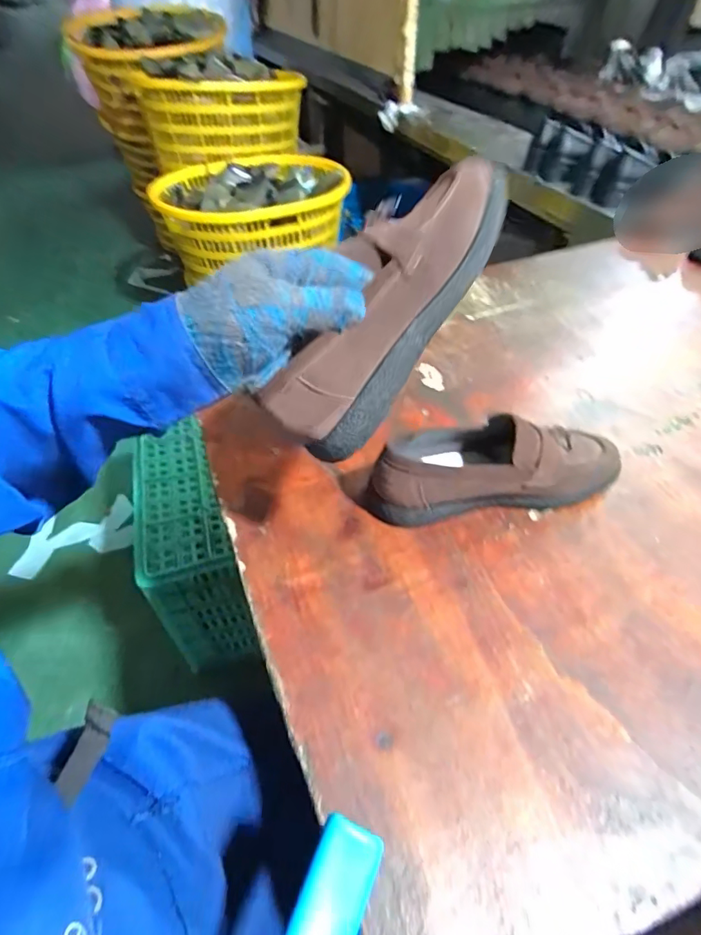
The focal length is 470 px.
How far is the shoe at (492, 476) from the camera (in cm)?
46.8
